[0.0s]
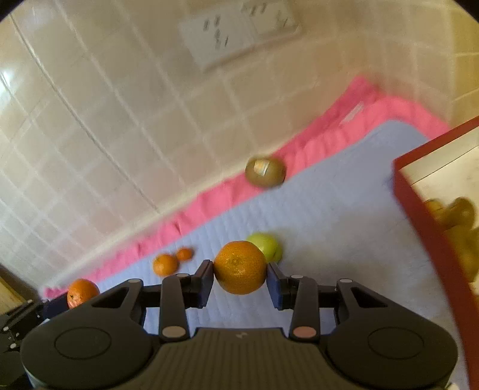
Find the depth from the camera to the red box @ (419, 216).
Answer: roughly 7.7 inches
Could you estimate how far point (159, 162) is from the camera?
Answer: roughly 14.3 inches
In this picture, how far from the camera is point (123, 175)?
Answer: roughly 14.0 inches
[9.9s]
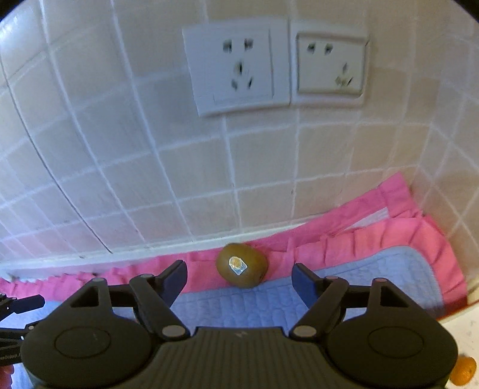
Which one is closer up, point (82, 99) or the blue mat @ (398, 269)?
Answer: point (82, 99)
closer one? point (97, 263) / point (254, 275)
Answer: point (254, 275)
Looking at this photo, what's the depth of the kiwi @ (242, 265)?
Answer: roughly 10.6 inches
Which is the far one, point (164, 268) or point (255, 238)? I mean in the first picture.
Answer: point (164, 268)
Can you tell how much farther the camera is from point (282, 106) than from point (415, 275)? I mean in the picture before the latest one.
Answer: roughly 6.3 inches
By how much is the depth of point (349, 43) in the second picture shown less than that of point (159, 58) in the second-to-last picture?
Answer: 4.2 inches
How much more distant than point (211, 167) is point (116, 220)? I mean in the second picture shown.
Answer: roughly 1.5 inches
